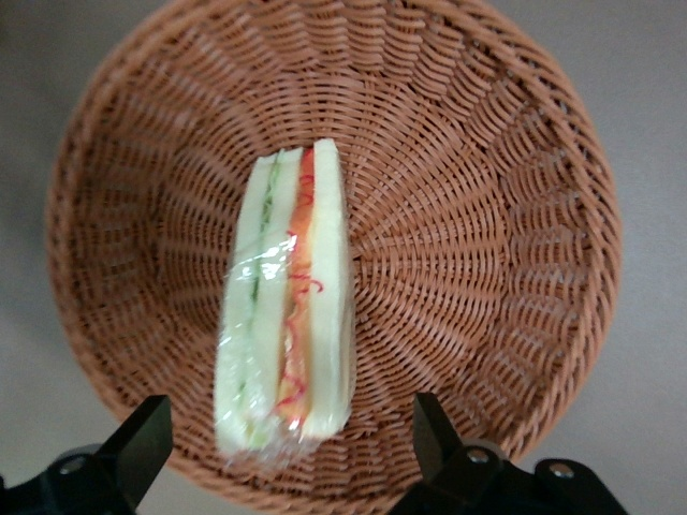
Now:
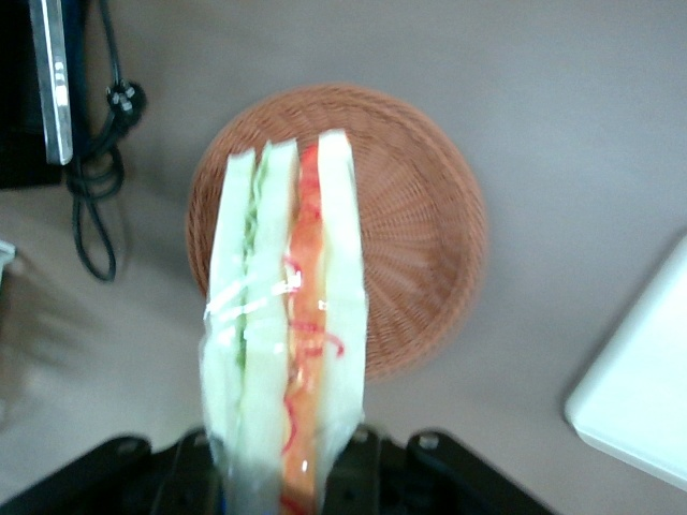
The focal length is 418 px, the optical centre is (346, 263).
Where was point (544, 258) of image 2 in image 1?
[651, 393]
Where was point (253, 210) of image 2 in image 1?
moved
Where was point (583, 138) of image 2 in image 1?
out of view
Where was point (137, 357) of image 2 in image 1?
out of view
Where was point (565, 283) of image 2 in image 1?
[668, 441]
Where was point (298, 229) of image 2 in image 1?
moved
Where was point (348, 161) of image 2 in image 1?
moved
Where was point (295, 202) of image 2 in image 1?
moved
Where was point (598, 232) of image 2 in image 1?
out of view
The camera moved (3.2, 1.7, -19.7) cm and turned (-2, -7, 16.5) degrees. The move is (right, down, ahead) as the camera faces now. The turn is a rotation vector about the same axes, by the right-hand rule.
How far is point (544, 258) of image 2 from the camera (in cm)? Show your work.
Same point in image 1: (651, 393)
Lens distortion: small
With the camera's turn undone = (651, 393) rotated by (2, 7, -16.5) degrees = (760, 282)
Disparity in x = 760 - 544 = 216 px
Pixels from centre = 760 - 346 = 414 px
Depth = (focal length * move right - pixels from centre * move ahead) / disparity = (418 * 3.2 - 414 * (-19.7)) / 216 = (1337.6 - (-8155.8)) / 216 = 9493.4 / 216 = 44.0 cm
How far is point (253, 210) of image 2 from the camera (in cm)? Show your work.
Same point in image 1: it moved, so can't triangulate
Estimated depth ~ 12.2 cm
